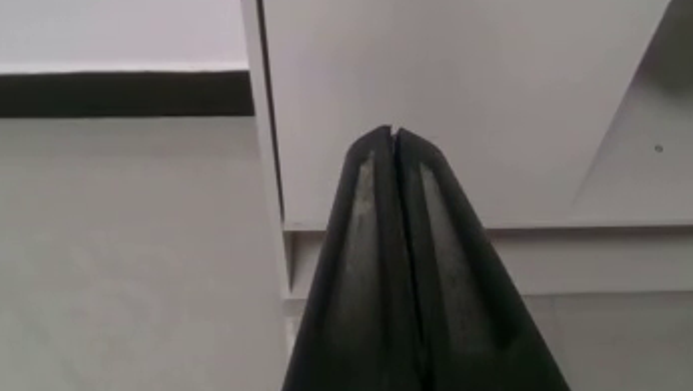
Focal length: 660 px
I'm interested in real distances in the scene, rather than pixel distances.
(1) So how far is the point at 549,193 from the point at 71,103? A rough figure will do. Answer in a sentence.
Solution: Going straight from the point at 549,193 to the point at 71,103 covers 0.49 meters.
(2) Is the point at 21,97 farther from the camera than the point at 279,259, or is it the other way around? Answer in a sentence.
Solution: Of the point at 21,97 and the point at 279,259, the more remote from the camera is the point at 21,97.
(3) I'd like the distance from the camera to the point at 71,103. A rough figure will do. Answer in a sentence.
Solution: The distance from the camera to the point at 71,103 is 0.68 meters.
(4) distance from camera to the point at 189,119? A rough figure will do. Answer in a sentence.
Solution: In this image, the depth of the point at 189,119 is roughly 0.70 meters.
